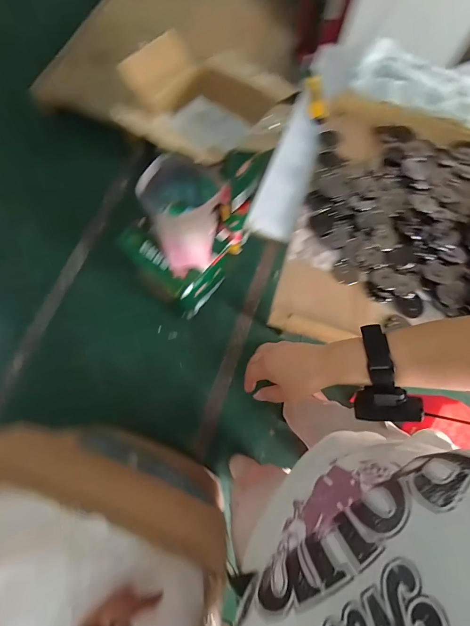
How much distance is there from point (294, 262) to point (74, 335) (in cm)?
96.4

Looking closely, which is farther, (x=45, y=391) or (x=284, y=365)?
(x=45, y=391)

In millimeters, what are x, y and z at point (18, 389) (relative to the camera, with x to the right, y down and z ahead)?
(-783, 279, 1200)

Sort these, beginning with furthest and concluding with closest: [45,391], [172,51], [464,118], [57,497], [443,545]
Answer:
1. [45,391]
2. [172,51]
3. [464,118]
4. [57,497]
5. [443,545]

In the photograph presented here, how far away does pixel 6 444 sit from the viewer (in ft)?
1.88

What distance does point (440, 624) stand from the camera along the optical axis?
0.522 feet

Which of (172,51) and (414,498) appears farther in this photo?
(172,51)

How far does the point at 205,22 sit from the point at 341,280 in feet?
6.89

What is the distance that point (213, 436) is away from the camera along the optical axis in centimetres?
121.9

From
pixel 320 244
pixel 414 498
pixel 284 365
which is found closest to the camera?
pixel 414 498

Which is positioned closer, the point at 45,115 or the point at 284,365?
the point at 284,365

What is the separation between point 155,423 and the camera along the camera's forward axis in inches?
46.10

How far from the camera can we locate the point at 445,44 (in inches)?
60.03

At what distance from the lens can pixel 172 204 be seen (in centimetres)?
108.0

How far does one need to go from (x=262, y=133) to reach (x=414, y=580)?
92.2 centimetres

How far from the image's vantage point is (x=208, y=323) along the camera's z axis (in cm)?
138.6

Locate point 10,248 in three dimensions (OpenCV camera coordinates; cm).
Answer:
(-113.2, -32.4, 167.3)

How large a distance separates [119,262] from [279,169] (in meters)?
0.80

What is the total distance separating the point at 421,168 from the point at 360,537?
0.78 m

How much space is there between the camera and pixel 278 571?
22.0 cm

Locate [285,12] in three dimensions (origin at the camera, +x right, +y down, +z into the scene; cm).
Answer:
(28.6, -171.6, 189.0)

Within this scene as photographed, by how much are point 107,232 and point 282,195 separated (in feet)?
2.95

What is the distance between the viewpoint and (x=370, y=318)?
64.4 centimetres
